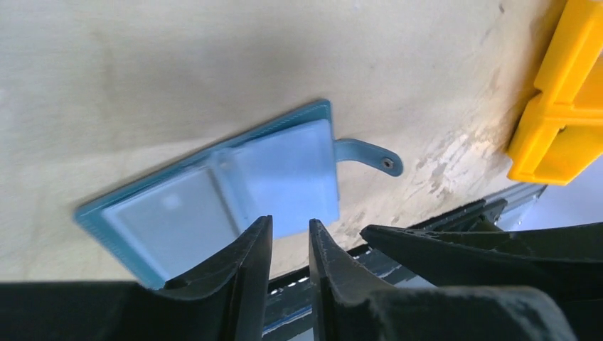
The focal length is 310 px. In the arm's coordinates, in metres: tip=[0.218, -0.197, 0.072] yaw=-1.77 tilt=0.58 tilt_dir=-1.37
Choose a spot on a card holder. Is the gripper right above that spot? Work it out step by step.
Card holder: pixel (220, 188)
Going straight down, the gripper lands at: (244, 166)
Gap right in the picture ≈ -0.016 m
Gap up in the picture ≈ -0.010 m
Picture right, in the arm's axes = (cos(yaw), sin(yaw)) = (cos(-1.77), sin(-1.77)) = (-0.198, -0.980)
Picture up, in the arm's axes = (-sin(yaw), cos(yaw)) = (0.980, -0.198)
Move = gap right × picture right + gap up × picture up = -0.016 × (-0.198, -0.980) + (-0.010) × (0.980, -0.198) = (-0.007, 0.018) m
Target = tip + move = (0.218, -0.197) + (-0.007, 0.018) = (0.211, -0.179) m
Distance to move = √((-0.007)² + 0.018²) = 0.019 m
Lined up (within 0.02 m)? 0.019 < 0.02, so yes
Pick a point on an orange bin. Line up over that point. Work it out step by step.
Orange bin: pixel (562, 106)
Going straight down, the gripper lands at: (244, 166)
Gap right in the picture ≈ 0.336 m
Gap up in the picture ≈ -0.020 m (measured parallel to the ground, though from here the point appears above the landing spot)
Picture right, in the arm's axes = (cos(yaw), sin(yaw)) = (cos(-1.77), sin(-1.77)) = (-0.198, -0.980)
Picture up, in the arm's axes = (-sin(yaw), cos(yaw)) = (0.980, -0.198)
Move = gap right × picture right + gap up × picture up = 0.336 × (-0.198, -0.980) + (-0.020) × (0.980, -0.198) = (-0.086, -0.325) m
Target = tip + move = (0.218, -0.197) + (-0.086, -0.325) = (0.132, -0.522) m
Distance to move = √((-0.086)² + (-0.325)²) = 0.336 m
Lined up to begin with (within 0.02 m)? 0.336 ≥ 0.02, so no
